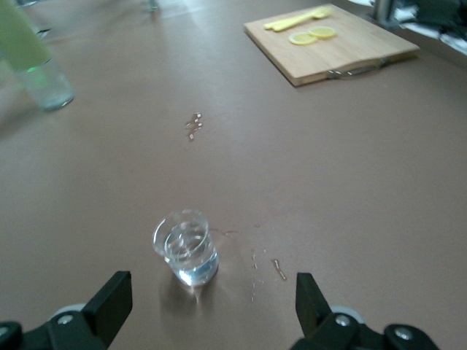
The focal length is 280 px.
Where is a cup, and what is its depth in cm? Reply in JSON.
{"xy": [182, 240], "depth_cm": 28.8}
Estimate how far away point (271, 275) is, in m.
0.262
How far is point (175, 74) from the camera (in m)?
0.598
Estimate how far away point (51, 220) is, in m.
0.351
